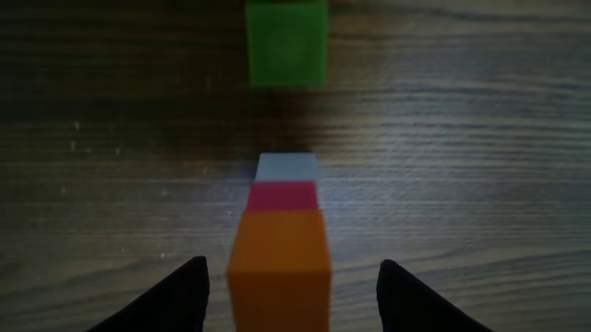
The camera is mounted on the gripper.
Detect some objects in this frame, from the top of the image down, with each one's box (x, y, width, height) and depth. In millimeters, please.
1. green block: [247, 0, 81, 87]; 97 mm
2. light blue block: [255, 152, 63, 29]; 130 mm
3. pink block: [247, 181, 72, 30]; 108 mm
4. orange block: [228, 210, 103, 122]; 74 mm

